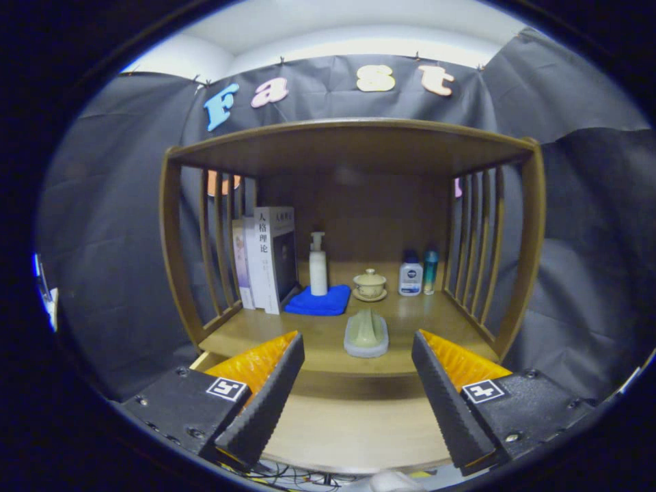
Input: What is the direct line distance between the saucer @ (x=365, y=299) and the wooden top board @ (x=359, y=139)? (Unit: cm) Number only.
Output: 41.6
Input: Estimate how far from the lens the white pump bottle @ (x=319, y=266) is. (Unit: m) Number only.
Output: 0.572
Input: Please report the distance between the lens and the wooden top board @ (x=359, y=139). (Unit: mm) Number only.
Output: 276
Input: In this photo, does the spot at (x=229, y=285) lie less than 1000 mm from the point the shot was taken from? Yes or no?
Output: Yes.
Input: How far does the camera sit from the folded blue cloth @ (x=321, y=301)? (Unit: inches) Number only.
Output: 20.7
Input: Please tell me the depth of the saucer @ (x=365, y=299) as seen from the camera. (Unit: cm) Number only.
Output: 53.5
